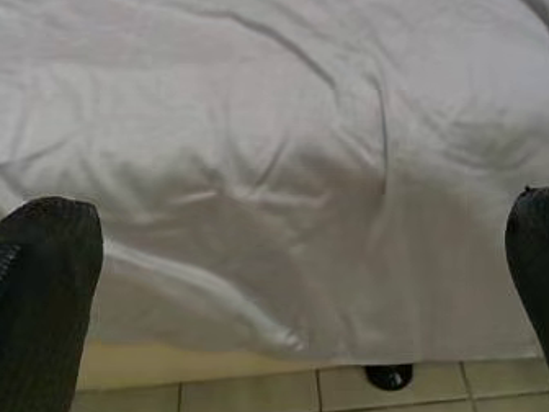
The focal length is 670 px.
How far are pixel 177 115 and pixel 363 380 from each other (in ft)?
1.570

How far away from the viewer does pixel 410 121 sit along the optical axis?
1.789 feet

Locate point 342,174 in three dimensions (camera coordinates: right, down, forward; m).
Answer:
(0.056, -0.027, 0.553)

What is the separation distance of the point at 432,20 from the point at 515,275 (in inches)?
21.67

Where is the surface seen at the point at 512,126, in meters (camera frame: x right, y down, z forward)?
(0.192, -0.064, 0.532)

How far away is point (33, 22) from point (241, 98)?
30.6 cm

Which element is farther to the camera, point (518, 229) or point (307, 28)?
point (307, 28)

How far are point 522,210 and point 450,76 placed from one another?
487 mm

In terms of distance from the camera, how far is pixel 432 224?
1.867 ft

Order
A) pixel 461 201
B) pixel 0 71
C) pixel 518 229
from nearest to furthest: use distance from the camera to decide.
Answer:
1. pixel 518 229
2. pixel 461 201
3. pixel 0 71

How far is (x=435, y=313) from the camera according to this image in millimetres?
624

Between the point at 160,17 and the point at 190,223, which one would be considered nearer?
the point at 190,223

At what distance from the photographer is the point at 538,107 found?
1.731 ft

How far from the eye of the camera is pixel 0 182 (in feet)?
1.875

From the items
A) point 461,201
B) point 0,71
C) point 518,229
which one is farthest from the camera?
point 0,71

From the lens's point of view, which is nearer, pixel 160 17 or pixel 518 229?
pixel 518 229

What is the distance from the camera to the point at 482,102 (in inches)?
21.21

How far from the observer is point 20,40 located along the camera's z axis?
2.305ft

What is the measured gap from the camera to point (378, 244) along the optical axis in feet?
1.913

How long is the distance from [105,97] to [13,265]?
565mm

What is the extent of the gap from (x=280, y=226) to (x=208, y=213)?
0.063 m

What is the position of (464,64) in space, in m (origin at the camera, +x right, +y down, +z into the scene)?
(0.163, -0.121, 0.560)

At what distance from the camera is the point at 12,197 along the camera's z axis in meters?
0.571
